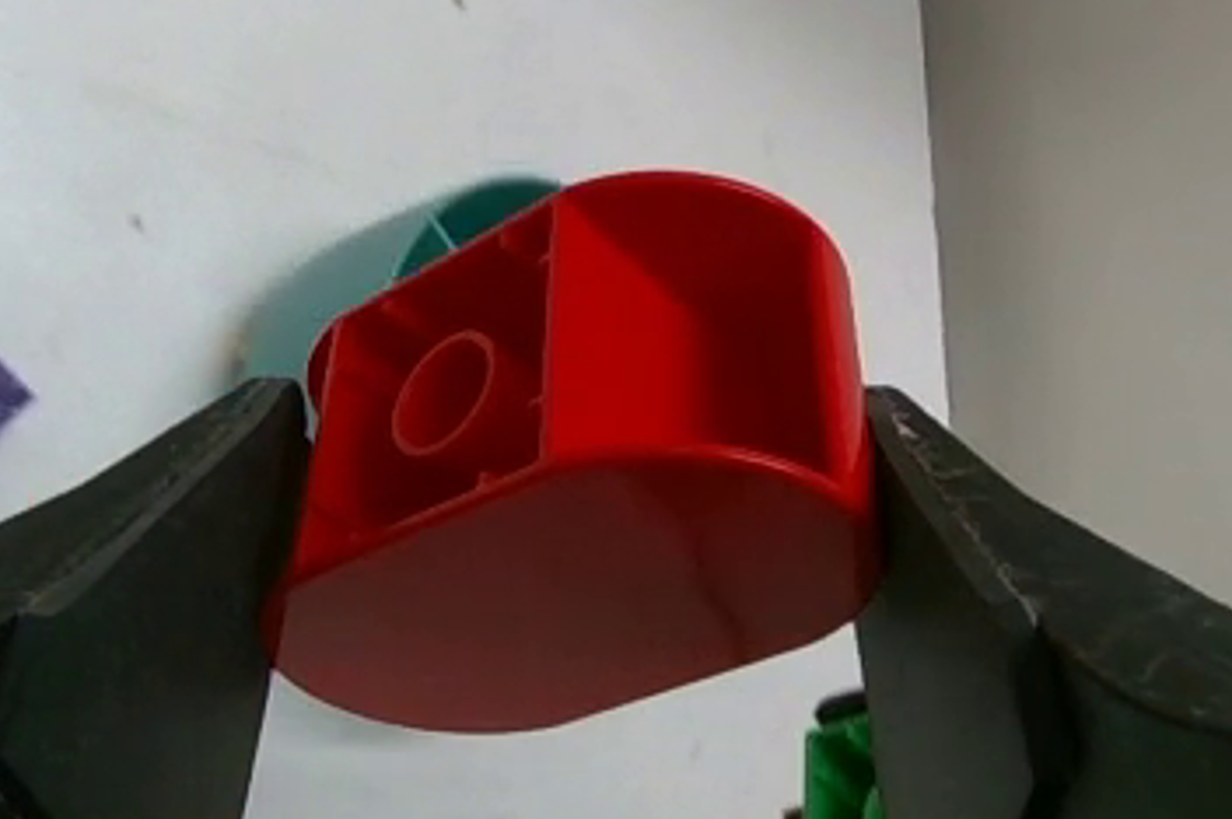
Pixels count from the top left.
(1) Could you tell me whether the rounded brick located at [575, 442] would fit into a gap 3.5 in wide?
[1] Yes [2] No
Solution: [1] Yes
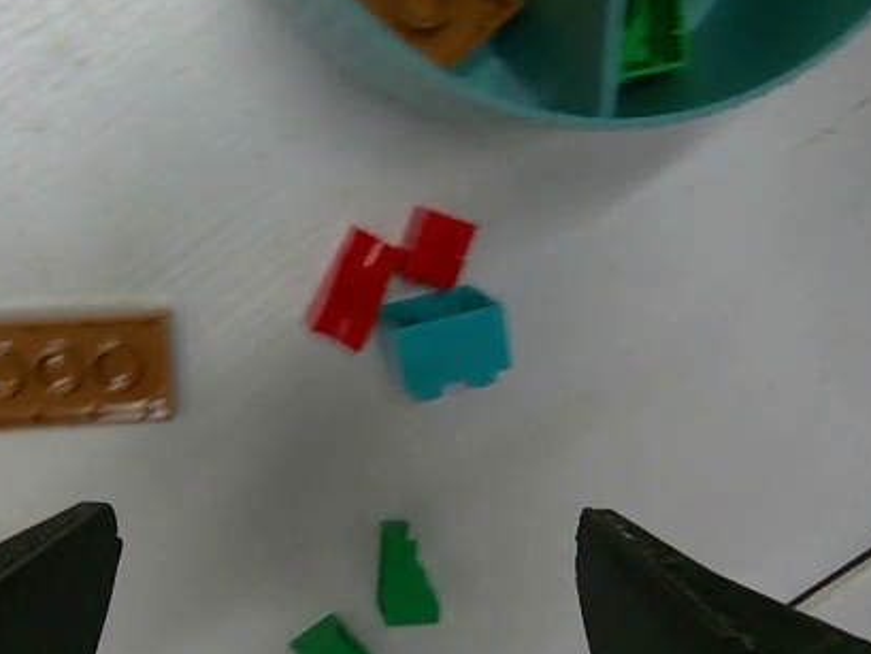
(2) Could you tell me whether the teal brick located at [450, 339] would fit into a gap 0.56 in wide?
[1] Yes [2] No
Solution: [2] No
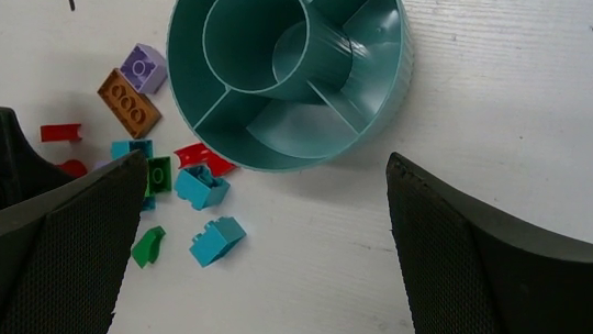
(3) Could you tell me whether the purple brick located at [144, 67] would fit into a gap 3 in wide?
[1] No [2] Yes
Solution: [2] Yes
